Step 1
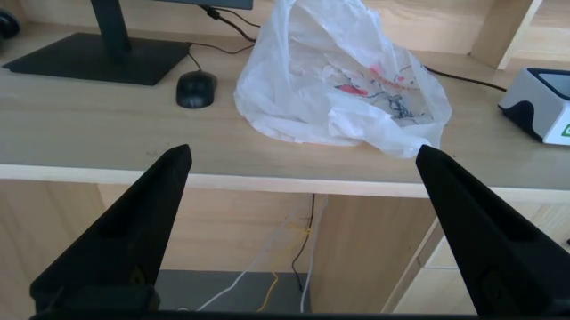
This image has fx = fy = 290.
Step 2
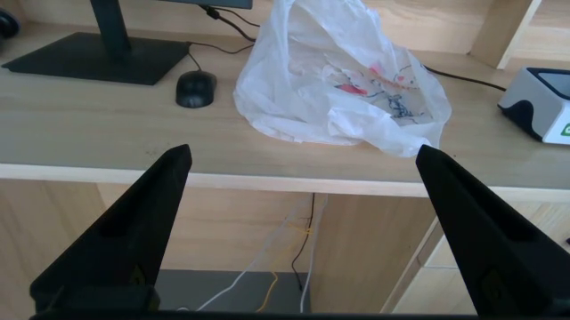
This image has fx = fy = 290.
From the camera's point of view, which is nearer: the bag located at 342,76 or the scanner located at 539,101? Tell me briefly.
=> It's the scanner.
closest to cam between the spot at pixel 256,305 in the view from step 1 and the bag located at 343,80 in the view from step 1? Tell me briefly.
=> The bag located at 343,80 in the view from step 1 is closest.
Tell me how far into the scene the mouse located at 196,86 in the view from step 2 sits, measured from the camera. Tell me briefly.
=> About 39.1 cm from the camera.
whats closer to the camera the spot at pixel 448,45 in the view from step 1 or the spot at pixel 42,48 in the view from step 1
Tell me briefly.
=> The nearer one is the spot at pixel 42,48 in the view from step 1.
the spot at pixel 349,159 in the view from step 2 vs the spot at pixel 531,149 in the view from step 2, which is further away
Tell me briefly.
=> the spot at pixel 531,149 in the view from step 2
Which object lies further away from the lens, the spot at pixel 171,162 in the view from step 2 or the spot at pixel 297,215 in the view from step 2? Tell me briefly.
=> The spot at pixel 297,215 in the view from step 2 is the more distant one.
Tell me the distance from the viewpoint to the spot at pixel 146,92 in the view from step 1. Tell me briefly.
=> I'd say 41.5 cm.
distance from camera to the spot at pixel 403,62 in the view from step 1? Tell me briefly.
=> Looks like 46.7 cm.
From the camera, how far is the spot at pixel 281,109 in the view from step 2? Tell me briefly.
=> 34.7 cm, roughly.
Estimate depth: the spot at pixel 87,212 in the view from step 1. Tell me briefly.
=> 87.6 cm.
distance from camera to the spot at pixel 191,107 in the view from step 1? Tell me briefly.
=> Roughly 38.6 cm from the viewpoint.
